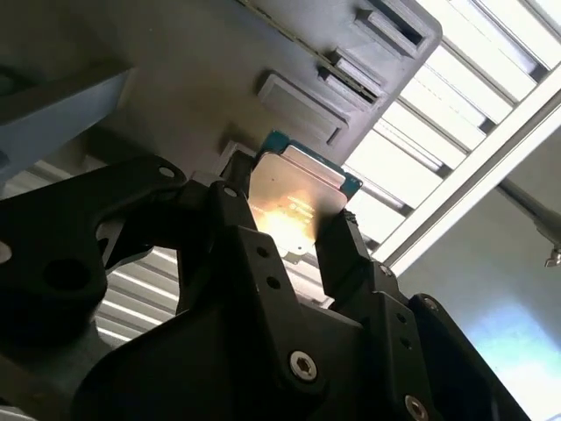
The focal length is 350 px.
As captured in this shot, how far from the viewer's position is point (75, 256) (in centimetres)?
6.5

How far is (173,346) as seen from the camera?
0.210 ft

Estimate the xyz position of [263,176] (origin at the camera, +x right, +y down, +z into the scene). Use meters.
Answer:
(-0.006, -0.013, 0.136)

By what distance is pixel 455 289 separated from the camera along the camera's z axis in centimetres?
147.4

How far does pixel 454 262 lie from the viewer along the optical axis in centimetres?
139.4

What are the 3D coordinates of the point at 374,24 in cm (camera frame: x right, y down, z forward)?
(4.8, -9.4, 17.4)

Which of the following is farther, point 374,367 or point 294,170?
point 294,170

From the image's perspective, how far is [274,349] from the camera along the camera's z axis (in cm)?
6.1

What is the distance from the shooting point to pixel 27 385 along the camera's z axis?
5.5cm

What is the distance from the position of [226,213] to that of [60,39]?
174 millimetres

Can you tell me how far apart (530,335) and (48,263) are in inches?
82.83

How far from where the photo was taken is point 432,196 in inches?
10.34

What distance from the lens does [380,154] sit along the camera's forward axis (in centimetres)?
24.4

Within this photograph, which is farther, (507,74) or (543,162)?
(543,162)

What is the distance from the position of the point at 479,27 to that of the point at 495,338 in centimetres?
185.9

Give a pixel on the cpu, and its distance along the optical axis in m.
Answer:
[298,188], 0.139 m

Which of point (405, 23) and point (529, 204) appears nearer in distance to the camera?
point (405, 23)

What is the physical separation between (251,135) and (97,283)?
0.576 ft
